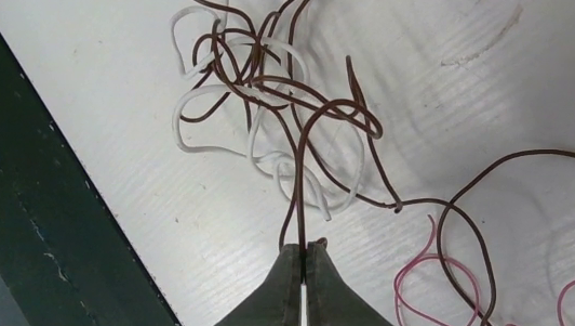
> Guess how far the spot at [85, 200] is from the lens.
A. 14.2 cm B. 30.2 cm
B
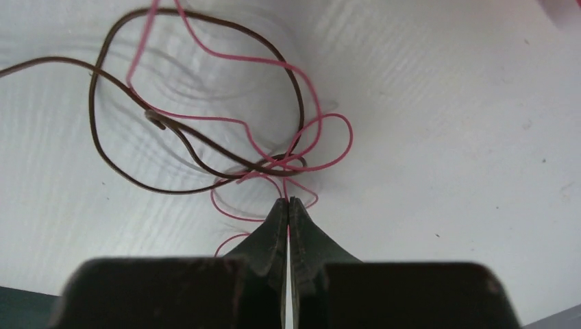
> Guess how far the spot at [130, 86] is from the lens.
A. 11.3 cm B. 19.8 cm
A
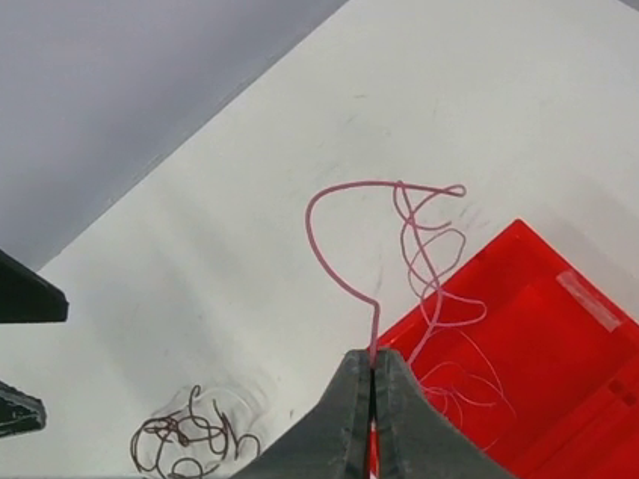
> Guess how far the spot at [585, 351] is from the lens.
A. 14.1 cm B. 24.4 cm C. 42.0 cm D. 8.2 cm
C
